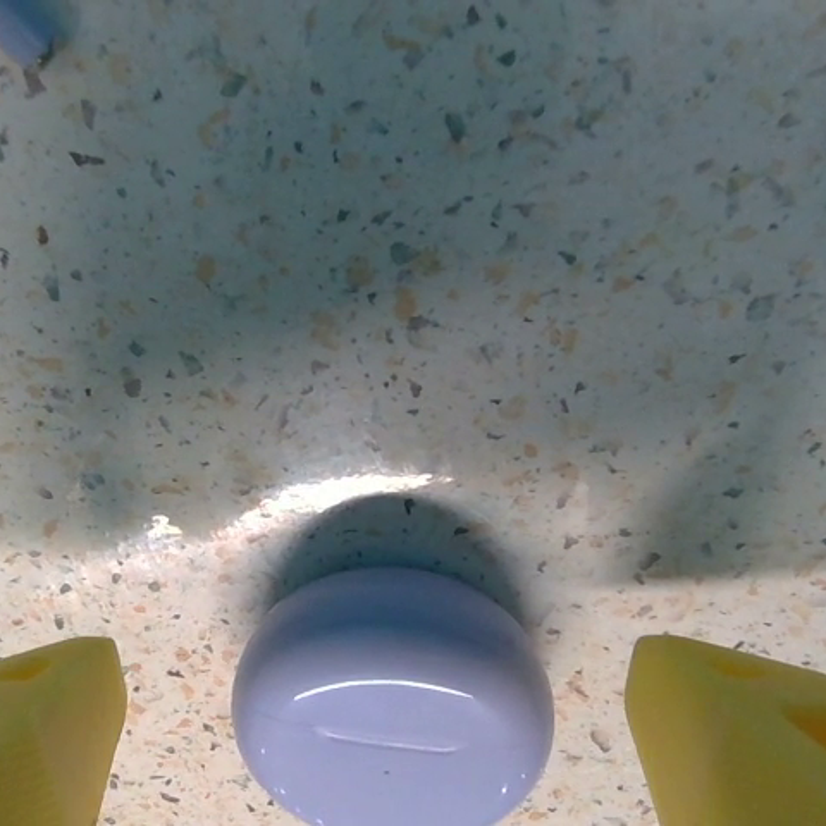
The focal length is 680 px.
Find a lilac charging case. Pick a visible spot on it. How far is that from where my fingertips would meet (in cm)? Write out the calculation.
Where the fingertips would meet: pixel (373, 670), depth ≈ 9.3 cm
Lilac charging case: pixel (393, 697), depth ≈ 8.7 cm
Ahead = object depth − fingertip depth = 8.7 − 9.3 = -0.6 cm
Right of the fingertips ≈ 0.2 cm
Down from the fingertips ≈ 0.1 cm
Straight-line distance = √(ahead² + right² + down²) = √((-0.6)² + 0.2² + 0.1²) = 0.6 cm
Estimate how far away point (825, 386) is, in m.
0.088
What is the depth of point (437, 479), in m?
0.099
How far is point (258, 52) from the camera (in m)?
0.076
